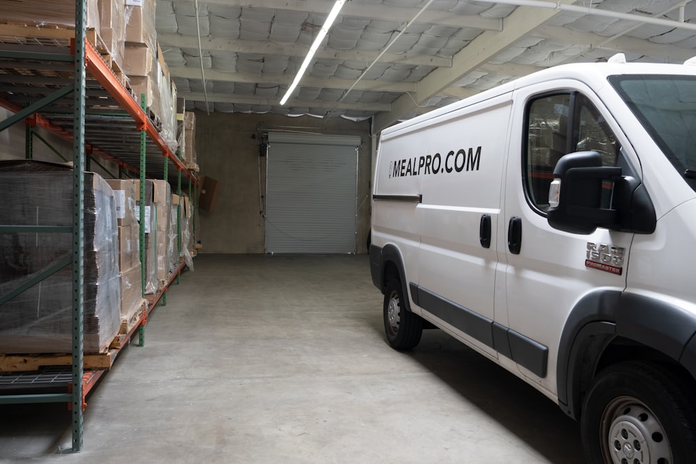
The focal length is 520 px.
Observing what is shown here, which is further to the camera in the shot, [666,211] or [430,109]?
[430,109]

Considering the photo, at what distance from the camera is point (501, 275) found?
10.3 feet

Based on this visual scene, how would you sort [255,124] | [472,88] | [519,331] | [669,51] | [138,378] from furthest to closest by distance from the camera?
[255,124], [472,88], [669,51], [138,378], [519,331]

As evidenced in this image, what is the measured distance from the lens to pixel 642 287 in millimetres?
2082

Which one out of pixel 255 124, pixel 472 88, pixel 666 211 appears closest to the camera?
pixel 666 211

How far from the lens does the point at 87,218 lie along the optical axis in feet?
9.92

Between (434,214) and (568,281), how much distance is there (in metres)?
1.64

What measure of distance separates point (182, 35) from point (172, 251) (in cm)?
368

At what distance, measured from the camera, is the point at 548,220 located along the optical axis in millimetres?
2381

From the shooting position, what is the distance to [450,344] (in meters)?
5.50

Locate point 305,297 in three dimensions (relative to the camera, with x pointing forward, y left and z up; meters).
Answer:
(8.27, 0.67, -1.04)

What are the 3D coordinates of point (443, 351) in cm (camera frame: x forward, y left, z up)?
(518, -95, -119)

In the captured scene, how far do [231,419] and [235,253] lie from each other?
12.2 metres

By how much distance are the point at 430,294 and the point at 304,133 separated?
12.0 m

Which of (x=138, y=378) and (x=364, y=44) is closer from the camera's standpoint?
(x=138, y=378)

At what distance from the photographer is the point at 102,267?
10.5ft

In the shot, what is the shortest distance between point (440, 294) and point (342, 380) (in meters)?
1.09

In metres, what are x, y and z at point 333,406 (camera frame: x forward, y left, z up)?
(3.68, 0.10, -1.24)

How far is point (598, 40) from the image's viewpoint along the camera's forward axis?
791 centimetres

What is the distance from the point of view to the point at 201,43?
8789 mm

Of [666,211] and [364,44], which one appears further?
[364,44]

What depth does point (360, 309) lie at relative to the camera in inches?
293

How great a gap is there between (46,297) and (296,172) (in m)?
12.8
